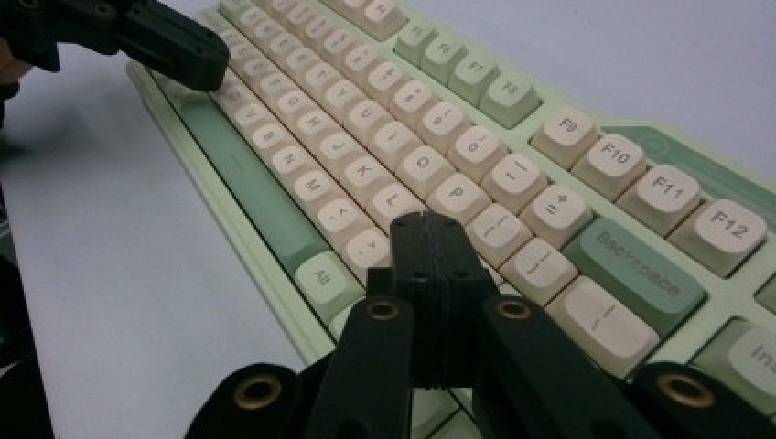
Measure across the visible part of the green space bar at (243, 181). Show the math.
True size ~ 1.7 cm
Edge pixels: (231, 191), (264, 167)
Apparent size = sqrt((264 - 231)**2 + (191 - 167)**2) = 41 px
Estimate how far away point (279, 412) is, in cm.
5.1
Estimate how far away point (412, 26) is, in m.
0.19
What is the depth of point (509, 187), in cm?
13.9
